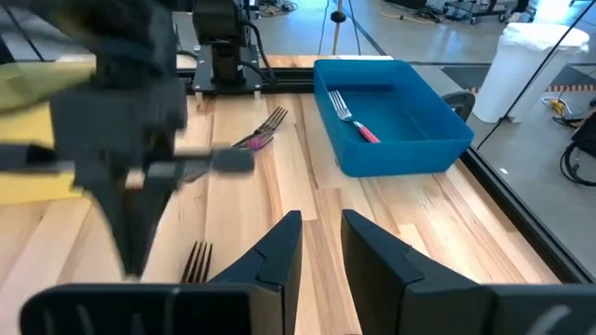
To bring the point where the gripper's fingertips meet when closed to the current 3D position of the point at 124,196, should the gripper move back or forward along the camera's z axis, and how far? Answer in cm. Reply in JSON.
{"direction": "forward", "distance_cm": 10.7}

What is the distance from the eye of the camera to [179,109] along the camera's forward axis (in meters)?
0.24

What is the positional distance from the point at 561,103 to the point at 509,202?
2807 mm

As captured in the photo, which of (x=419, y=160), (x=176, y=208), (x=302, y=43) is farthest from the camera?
(x=302, y=43)

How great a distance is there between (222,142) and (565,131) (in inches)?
104.27

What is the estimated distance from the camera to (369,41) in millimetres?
3169

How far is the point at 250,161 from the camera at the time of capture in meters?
0.23

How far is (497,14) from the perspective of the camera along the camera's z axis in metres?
4.13

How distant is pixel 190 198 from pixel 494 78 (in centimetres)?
233.2

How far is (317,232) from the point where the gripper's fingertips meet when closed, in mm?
254

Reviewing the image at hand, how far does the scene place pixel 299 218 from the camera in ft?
0.32

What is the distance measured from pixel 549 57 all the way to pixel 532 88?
0.27 metres

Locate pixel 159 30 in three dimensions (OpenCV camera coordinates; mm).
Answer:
(-103, -105, 225)

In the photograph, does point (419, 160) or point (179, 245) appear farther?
point (419, 160)

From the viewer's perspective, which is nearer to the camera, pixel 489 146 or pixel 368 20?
pixel 489 146

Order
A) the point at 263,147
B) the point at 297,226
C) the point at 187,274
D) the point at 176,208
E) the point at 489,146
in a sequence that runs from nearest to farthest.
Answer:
the point at 297,226 < the point at 187,274 < the point at 176,208 < the point at 263,147 < the point at 489,146

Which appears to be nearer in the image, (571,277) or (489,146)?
(571,277)

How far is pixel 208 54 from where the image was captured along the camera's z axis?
646 mm

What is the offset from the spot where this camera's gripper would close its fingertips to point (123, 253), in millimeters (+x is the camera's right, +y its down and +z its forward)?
(-136, 42, 109)

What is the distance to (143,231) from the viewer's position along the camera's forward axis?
222mm

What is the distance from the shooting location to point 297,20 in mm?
3498

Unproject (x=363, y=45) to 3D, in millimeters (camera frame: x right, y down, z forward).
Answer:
(697, -1290, 3095)

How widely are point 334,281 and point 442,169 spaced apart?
9.70 inches

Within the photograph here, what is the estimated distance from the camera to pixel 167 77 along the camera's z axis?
228 mm

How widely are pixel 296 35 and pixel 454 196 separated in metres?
3.06

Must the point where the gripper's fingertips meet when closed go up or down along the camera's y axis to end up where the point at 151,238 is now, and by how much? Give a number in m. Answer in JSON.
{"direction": "down", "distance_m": 0.034}

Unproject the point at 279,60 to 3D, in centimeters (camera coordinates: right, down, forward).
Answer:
(-3.7, -25.1, 69.2)
